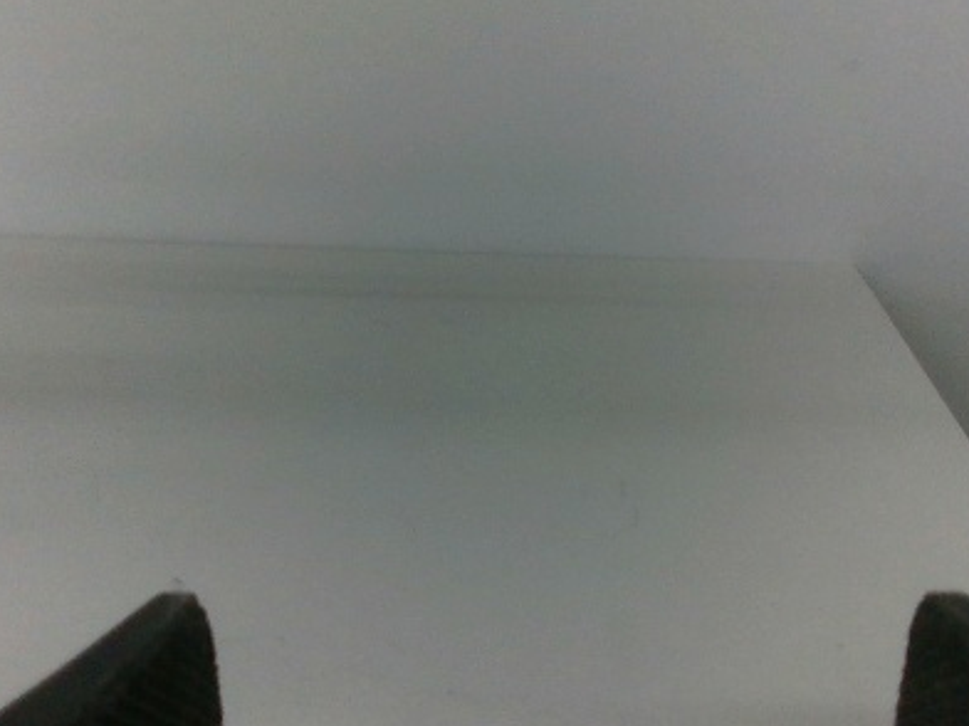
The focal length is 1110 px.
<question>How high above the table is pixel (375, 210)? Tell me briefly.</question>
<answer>It's 0.025 m up.</answer>
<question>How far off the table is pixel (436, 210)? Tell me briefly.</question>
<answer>It's 0.027 m up.</answer>
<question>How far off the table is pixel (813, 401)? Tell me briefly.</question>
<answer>Its height is 0.000 m.</answer>
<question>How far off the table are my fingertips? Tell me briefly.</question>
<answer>The drop is 0.159 m.</answer>
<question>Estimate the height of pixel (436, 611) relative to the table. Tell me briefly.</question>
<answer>Its height is 0.000 m.</answer>
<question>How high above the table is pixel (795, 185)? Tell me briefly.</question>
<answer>It's 0.049 m up.</answer>
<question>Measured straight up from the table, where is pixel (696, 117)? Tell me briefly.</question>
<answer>Its height is 0.086 m.</answer>
